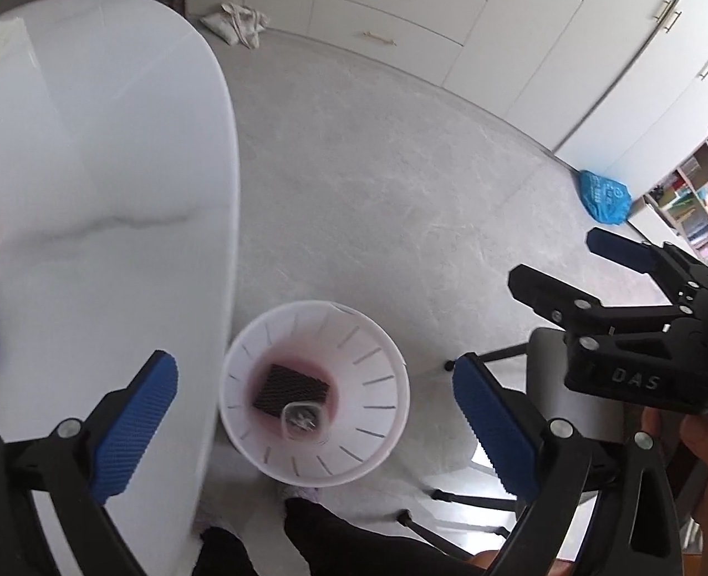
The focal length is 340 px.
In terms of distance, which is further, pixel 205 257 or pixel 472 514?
pixel 472 514

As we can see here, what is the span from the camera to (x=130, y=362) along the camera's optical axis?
0.602 feet

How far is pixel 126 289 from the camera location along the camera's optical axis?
197 millimetres

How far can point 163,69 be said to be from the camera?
10.89 inches

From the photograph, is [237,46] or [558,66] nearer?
[558,66]

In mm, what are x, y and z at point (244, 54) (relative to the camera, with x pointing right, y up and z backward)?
(-529, 1193, -1383)

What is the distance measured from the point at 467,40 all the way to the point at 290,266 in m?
1.41

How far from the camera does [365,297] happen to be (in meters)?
1.09

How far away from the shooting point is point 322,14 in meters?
1.36

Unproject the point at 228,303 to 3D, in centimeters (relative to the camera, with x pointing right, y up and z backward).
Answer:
(-8.4, -1.1, -21.9)

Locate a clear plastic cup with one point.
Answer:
(304, 417)

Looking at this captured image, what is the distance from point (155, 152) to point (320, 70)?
5.115 feet

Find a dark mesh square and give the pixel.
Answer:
(289, 389)

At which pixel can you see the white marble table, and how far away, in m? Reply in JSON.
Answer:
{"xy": [99, 182], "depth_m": 0.215}

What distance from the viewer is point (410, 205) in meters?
1.27

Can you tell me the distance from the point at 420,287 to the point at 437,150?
69.9 centimetres

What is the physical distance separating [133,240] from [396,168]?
1.25 m

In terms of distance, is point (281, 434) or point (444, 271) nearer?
point (281, 434)

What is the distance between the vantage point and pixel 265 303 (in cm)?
99.1

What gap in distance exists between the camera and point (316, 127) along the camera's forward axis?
4.263 ft

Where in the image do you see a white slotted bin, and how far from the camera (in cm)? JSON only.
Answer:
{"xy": [376, 364], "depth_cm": 51.7}
